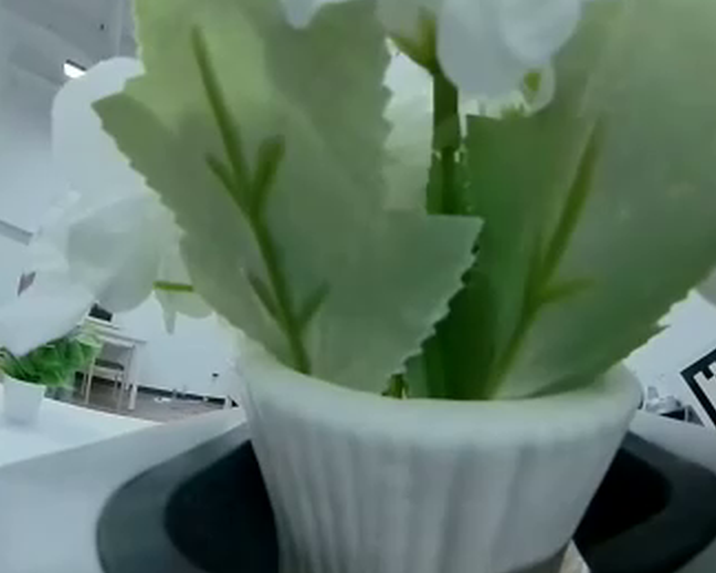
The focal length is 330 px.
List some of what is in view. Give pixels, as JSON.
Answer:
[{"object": "vase", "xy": [440, 496]}]

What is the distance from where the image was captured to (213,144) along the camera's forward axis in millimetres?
74

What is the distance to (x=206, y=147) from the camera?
0.075 metres

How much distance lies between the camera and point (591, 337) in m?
0.067

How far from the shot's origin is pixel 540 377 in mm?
74

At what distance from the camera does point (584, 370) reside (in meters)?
0.071
